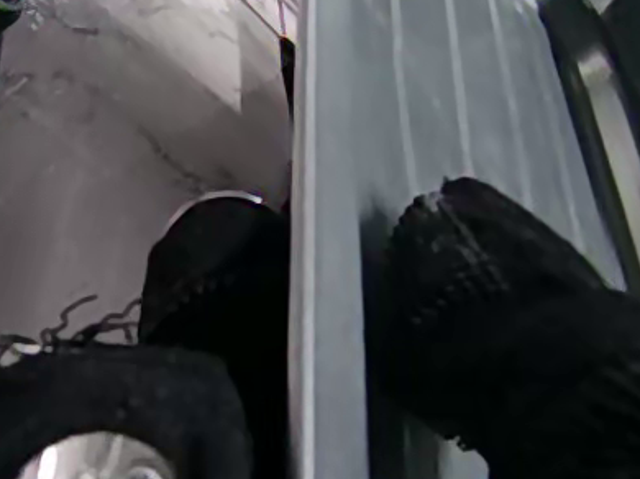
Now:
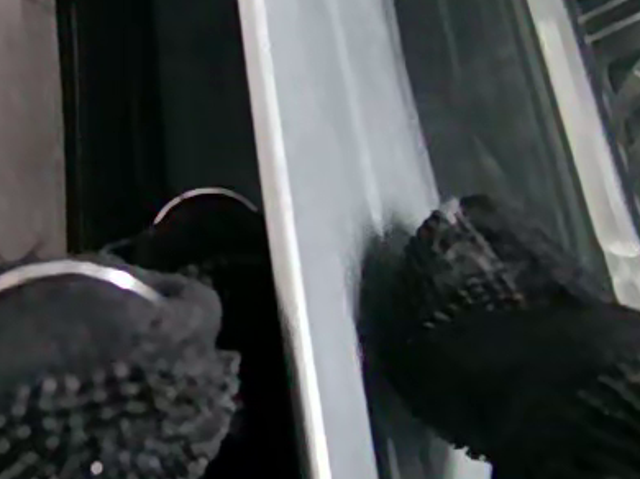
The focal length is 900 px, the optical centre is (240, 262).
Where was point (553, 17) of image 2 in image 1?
out of view
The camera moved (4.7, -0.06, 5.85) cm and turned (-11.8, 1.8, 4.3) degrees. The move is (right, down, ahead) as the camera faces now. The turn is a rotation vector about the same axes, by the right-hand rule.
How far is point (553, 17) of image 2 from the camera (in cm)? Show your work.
Match in image 1: out of view, so can't triangulate
Depth ≈ 25.4 cm
